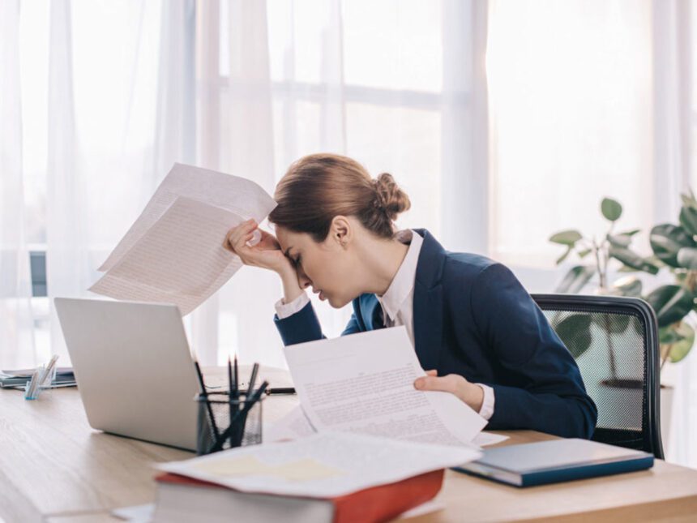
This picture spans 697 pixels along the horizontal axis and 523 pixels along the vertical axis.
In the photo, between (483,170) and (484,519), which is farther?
(483,170)

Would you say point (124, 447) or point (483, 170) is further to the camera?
point (483, 170)

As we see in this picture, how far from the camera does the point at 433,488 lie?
766 millimetres

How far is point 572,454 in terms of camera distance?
922 mm

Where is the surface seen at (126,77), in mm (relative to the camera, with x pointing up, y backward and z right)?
(552, -2650, -668)

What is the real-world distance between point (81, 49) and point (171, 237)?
5.14 ft

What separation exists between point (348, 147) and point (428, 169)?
0.33 m

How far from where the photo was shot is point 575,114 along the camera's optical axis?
3.37 meters

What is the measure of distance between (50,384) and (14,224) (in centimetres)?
111

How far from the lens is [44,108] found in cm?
257

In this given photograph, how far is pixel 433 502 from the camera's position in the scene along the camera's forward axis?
78cm

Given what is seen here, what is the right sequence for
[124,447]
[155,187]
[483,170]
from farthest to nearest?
[483,170] → [155,187] → [124,447]

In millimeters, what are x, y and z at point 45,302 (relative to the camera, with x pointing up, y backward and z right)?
(-122, -2598, -890)

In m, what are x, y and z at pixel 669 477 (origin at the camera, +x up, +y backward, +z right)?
(-0.22, -0.90, 0.33)

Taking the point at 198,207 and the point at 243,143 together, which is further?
the point at 243,143

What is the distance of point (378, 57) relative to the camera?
304 cm

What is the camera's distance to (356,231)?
59.2 inches

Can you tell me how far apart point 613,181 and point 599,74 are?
42 cm

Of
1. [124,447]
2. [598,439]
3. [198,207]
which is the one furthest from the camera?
[598,439]

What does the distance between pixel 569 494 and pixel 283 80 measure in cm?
225

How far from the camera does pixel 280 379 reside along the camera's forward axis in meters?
1.65

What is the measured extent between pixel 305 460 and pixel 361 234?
82 centimetres

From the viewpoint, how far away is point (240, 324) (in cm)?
283
